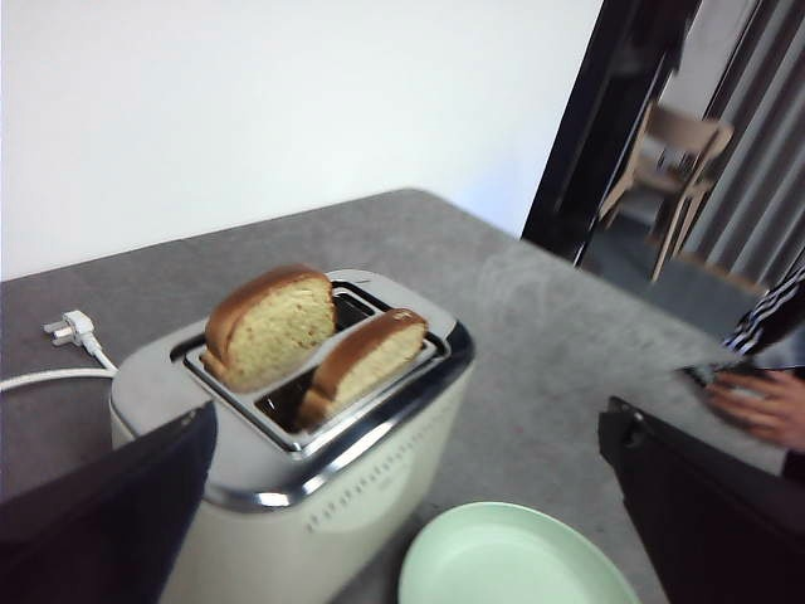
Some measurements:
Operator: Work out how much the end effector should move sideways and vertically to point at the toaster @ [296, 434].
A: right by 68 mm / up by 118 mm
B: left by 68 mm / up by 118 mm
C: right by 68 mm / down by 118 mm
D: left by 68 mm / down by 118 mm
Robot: D: left by 68 mm / down by 118 mm
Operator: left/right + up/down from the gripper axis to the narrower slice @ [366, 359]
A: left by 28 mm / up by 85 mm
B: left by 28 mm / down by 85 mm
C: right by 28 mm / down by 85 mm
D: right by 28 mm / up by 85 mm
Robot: B: left by 28 mm / down by 85 mm
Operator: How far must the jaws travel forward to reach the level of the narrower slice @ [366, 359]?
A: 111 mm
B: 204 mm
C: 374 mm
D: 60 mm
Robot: B: 204 mm
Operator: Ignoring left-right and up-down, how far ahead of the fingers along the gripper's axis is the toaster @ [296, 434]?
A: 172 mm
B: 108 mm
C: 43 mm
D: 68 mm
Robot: A: 172 mm
